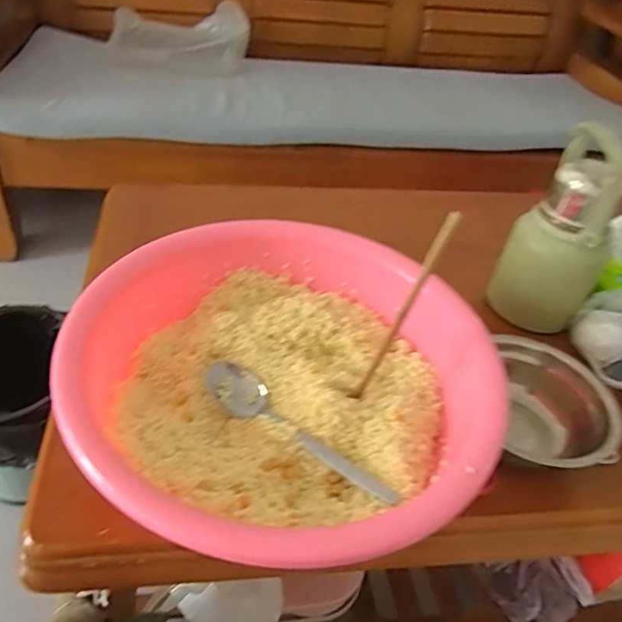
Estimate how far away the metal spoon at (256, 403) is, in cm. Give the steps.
Opposite edges: (214, 362), (389, 507)
Actual size across the line of sight: about 19.0 cm
Size in the image = sqrt((389 - 214)^2 + (507 - 362)^2) = 227 px
Focal length: about 540 px
Depth = focal length * actual size / size in the image = 540 * 19.0 / 227 = 45.2 cm
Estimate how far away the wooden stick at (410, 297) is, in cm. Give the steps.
Opposite edges: (457, 212), (354, 398)
Actual size across the line of sight: about 17.1 cm
Size in the image = sqrt((457 - 354)^2 + (398 - 212)^2) = 213 px
Depth = focal length * actual size / size in the image = 540 * 17.1 / 213 = 43.4 cm
